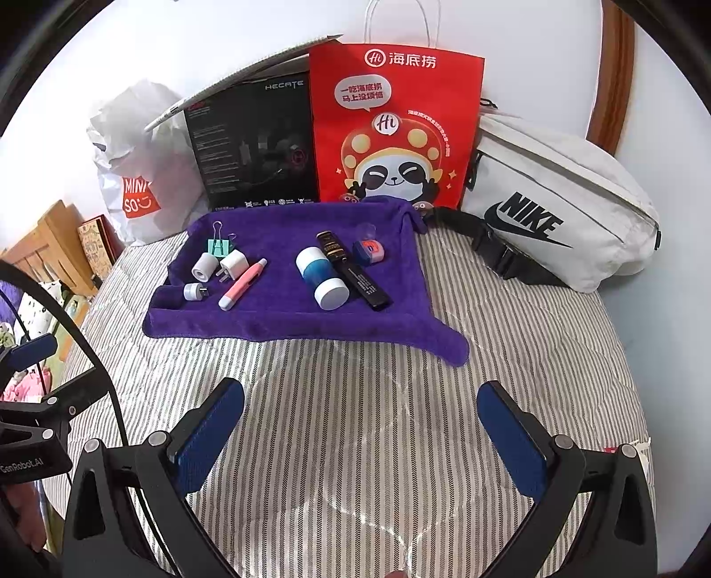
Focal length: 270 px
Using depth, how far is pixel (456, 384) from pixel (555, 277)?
approx 23.9 centimetres

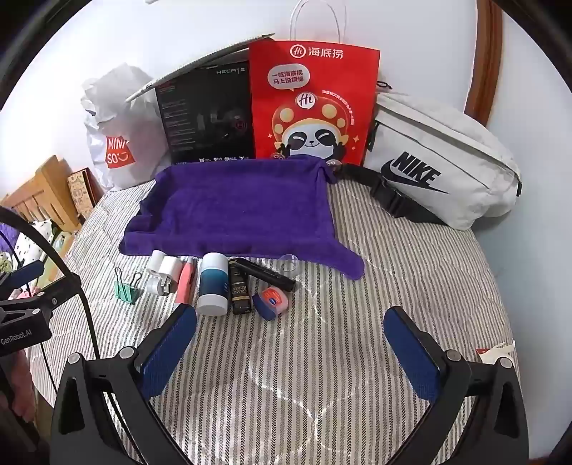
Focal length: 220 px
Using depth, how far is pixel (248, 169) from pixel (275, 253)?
approx 21.2 centimetres

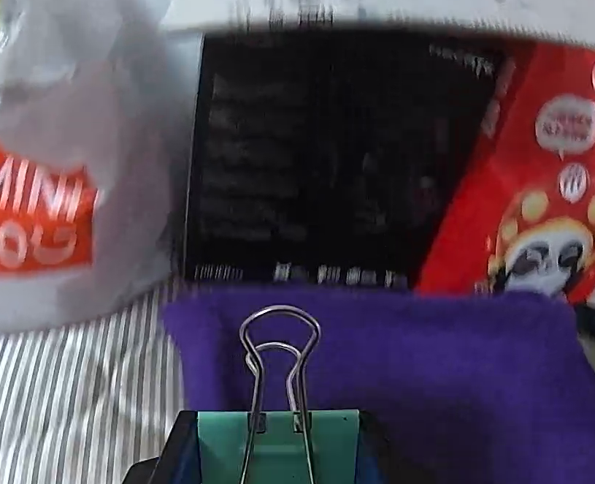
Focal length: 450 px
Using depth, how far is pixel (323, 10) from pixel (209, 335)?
approx 20.2 centimetres

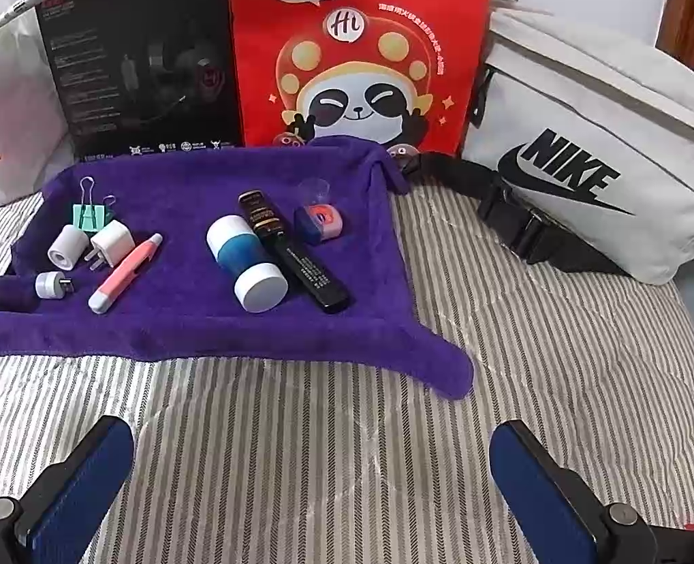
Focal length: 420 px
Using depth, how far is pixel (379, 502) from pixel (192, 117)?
approx 39.7 centimetres

